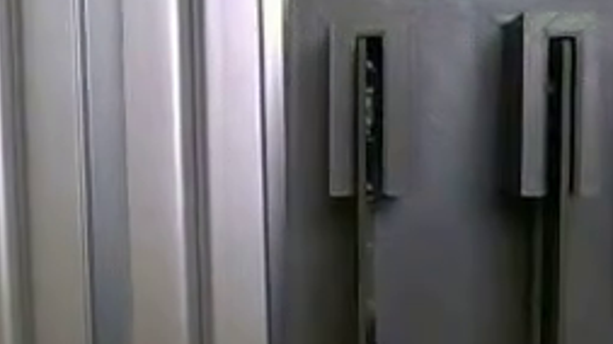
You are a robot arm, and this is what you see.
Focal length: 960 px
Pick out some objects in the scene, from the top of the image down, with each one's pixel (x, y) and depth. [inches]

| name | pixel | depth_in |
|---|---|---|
| black plastic part | [369, 69] | 7.1 |
| black plastic part | [534, 95] | 7.0 |

